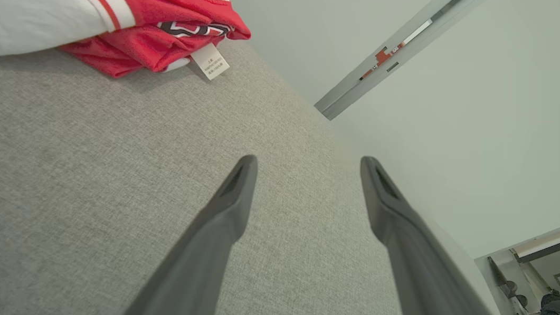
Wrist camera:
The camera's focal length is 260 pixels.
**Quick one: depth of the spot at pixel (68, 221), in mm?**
The spot at pixel (68, 221) is at a depth of 148mm.

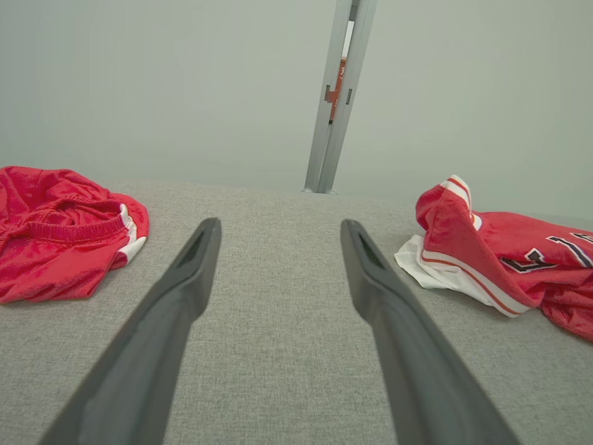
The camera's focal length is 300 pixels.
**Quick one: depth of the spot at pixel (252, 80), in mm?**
The spot at pixel (252, 80) is at a depth of 651mm.

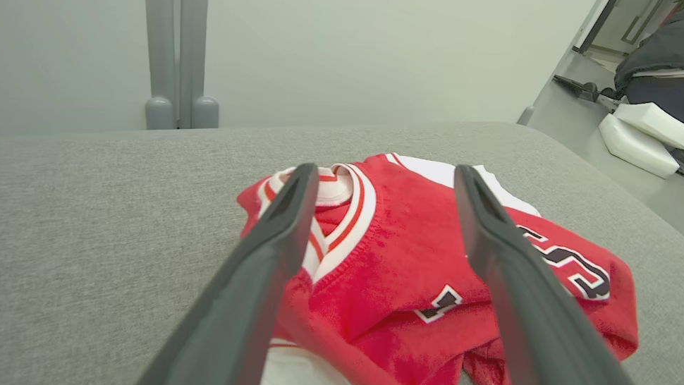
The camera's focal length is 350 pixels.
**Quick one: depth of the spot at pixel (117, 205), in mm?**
The spot at pixel (117, 205) is at a depth of 238mm.

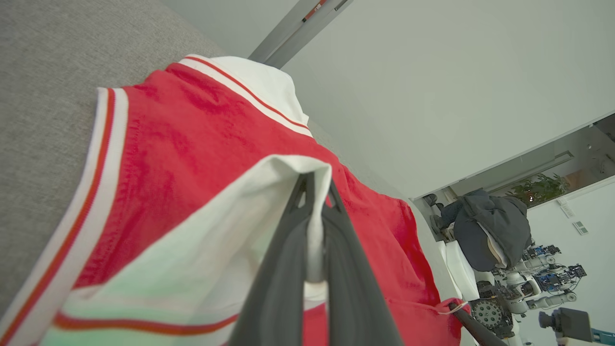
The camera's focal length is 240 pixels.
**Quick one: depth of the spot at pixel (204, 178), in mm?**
The spot at pixel (204, 178) is at a depth of 162mm.

